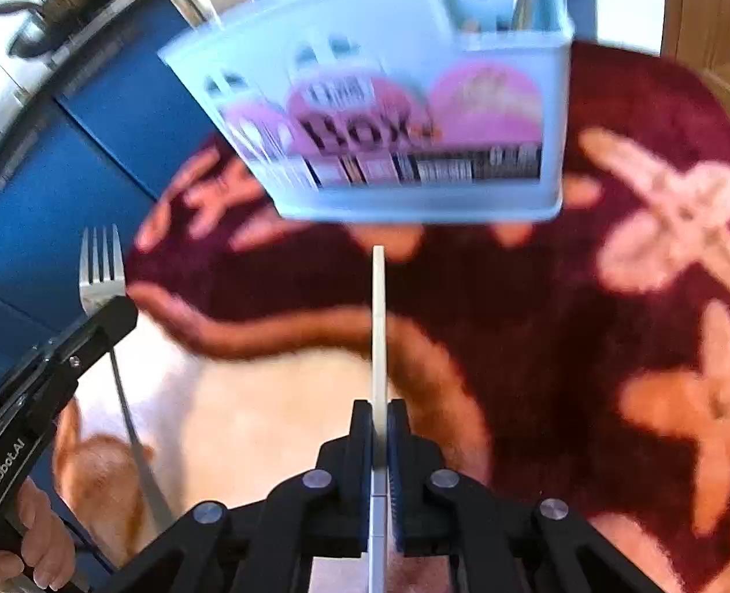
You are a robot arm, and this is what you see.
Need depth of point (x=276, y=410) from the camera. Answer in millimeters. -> Approximately 163 mm
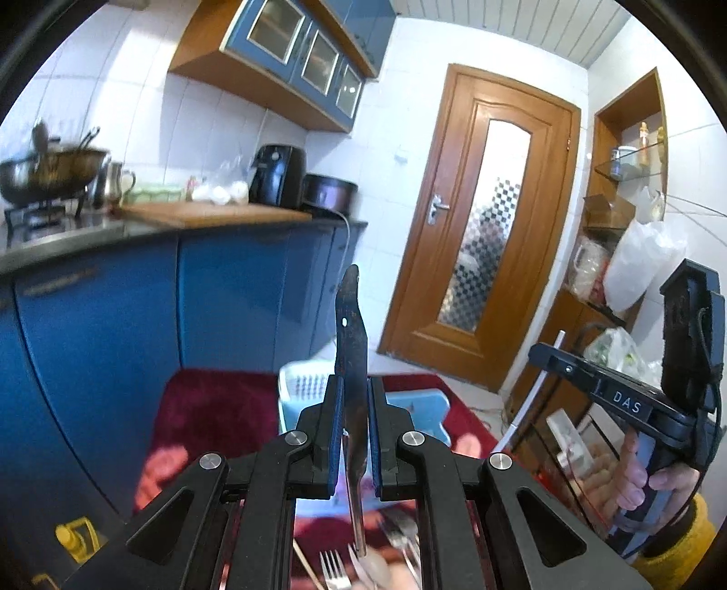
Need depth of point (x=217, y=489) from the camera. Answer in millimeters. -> Approximately 55 mm
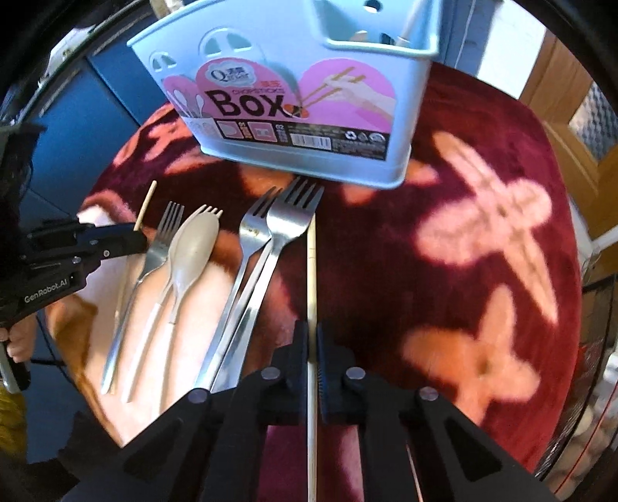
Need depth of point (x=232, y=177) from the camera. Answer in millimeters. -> Approximately 172 mm
